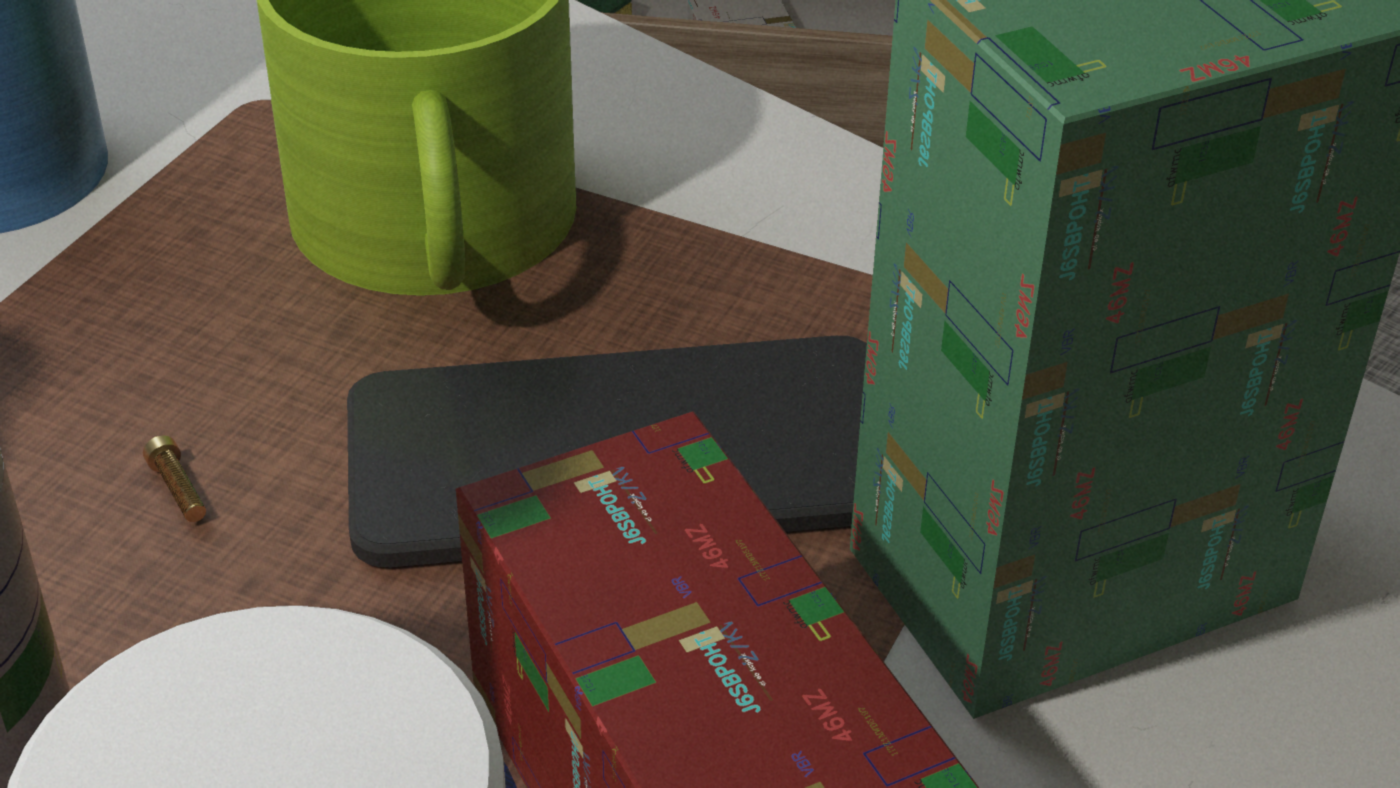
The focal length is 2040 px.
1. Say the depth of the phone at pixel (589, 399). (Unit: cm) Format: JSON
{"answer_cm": 56.6}
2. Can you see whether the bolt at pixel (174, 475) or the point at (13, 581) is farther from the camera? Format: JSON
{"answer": "bolt at pixel (174, 475)"}
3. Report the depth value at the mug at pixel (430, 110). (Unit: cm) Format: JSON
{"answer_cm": 55.7}
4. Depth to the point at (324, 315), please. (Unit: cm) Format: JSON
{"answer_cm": 60.6}
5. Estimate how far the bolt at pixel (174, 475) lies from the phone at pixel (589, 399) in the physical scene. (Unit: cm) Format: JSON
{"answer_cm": 11.4}
